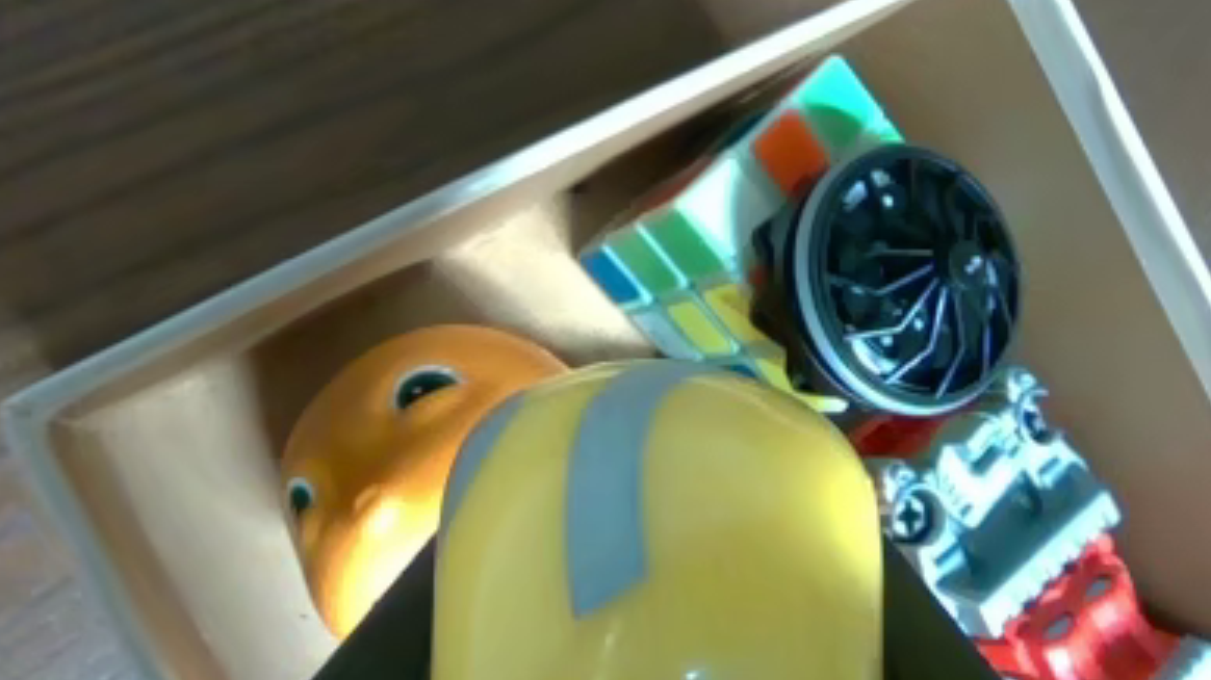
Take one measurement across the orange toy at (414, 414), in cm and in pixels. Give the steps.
Physical size ≈ 4.9 cm
Endpoints: (300, 557), (483, 328)
Size in pixels = √((483 − 300)² + (557 − 328)²) = 293 px
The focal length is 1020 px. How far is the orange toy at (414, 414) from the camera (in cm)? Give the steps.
Distance from the camera = focal length × physical size / size in pixels = 1020 × 4.9 / 293 = 17.1 cm
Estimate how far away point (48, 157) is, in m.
0.21
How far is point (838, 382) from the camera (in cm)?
18.6
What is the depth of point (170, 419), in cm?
20.7
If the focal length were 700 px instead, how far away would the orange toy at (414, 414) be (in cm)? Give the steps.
Distance from the camera = focal length × physical size / size in pixels = 700 × 4.9 / 293 = 11.7 cm
